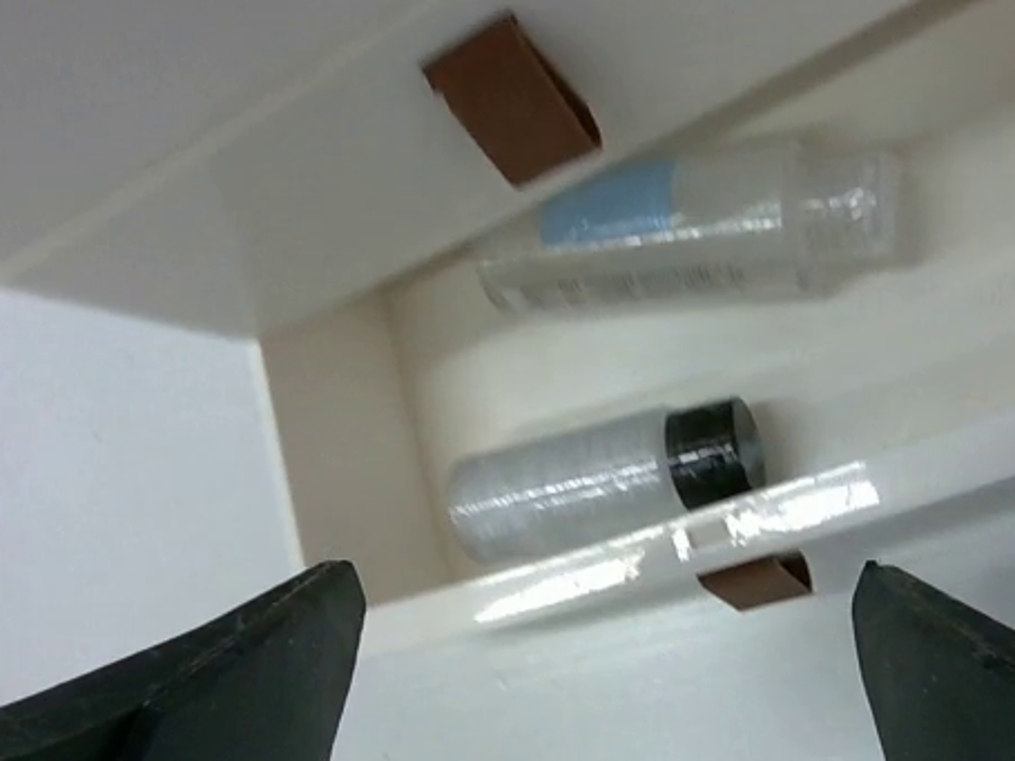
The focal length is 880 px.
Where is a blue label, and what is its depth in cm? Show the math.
Location: (610, 204)
Endpoints: (541, 213), (671, 194)
Size in pixels = √((671 - 541)² + (213 - 194)²) = 131 px
True size ≈ 3.9 cm
Distance = focal length × true size / size in pixels = 880 × 3.9 / 131 = 26.2 cm
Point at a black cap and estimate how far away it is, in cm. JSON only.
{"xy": [712, 454], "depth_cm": 23.3}
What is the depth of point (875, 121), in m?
0.254
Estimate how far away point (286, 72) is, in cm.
15.5
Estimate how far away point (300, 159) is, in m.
0.180
